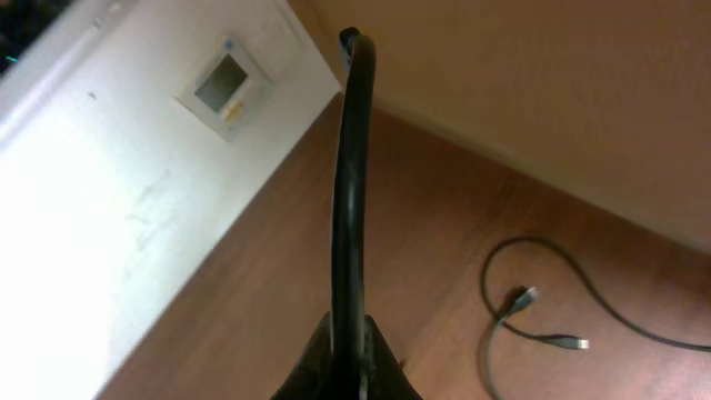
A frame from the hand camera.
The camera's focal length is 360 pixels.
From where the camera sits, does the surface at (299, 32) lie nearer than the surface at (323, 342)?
No.

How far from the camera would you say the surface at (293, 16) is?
The surface at (293, 16) sits about 60.3 centimeters away.

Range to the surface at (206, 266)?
71.0 centimeters, roughly.

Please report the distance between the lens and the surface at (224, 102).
Looks like 58.5 centimeters.

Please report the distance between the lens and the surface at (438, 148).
Close to 62.8 centimeters.

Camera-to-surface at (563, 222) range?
The depth is 50.7 centimeters.

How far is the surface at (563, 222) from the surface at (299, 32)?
Close to 52.1 centimeters.

